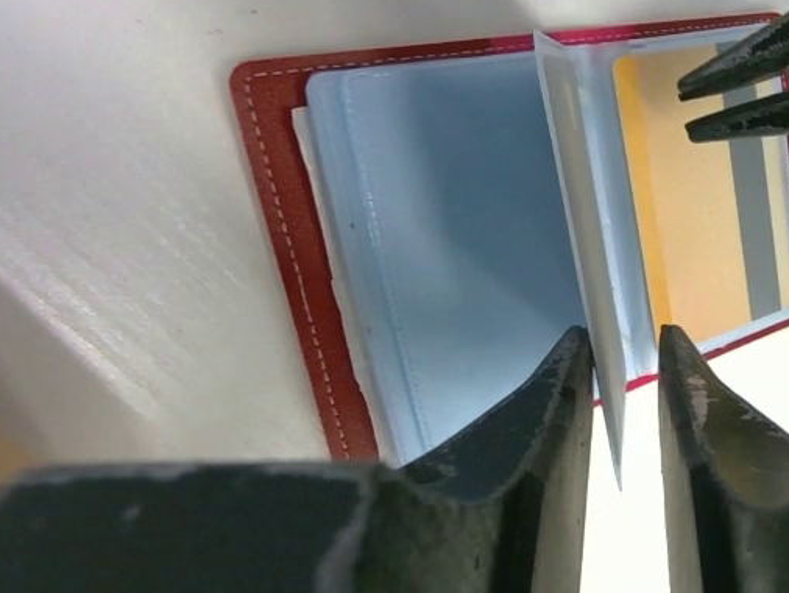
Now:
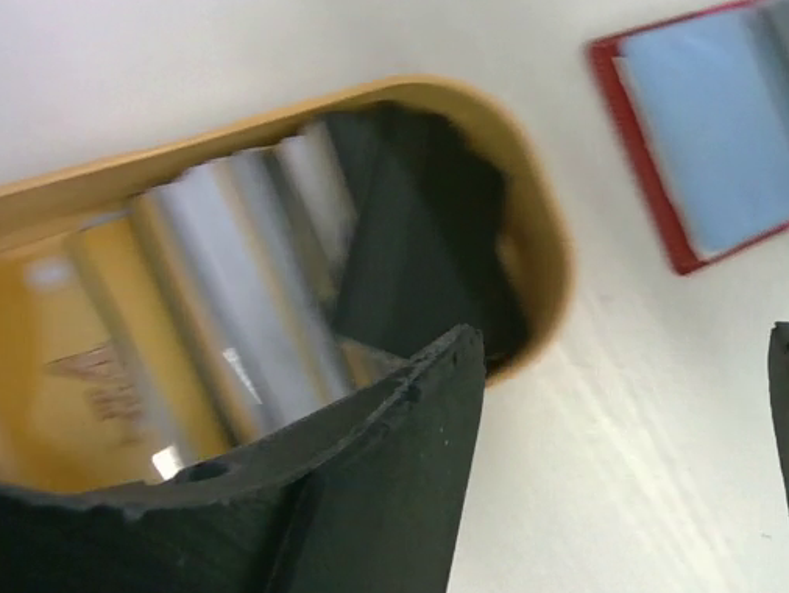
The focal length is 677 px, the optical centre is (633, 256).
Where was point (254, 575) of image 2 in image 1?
on the gripper
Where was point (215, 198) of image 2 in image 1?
out of view
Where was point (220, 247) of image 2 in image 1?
out of view
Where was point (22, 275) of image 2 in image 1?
out of view
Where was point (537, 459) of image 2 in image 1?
out of view
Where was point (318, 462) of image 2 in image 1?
on the gripper
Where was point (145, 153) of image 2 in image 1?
out of view
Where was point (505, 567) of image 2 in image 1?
out of view
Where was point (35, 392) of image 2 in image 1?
out of view
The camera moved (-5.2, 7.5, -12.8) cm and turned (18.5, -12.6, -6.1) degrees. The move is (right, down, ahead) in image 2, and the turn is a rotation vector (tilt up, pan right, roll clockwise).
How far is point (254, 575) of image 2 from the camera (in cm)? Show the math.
Match in image 1: it moves with the camera, so can't triangulate
Depth ≈ 5.5 cm
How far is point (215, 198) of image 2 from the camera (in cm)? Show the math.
Match in image 1: out of view, so can't triangulate
Depth ≈ 19.5 cm
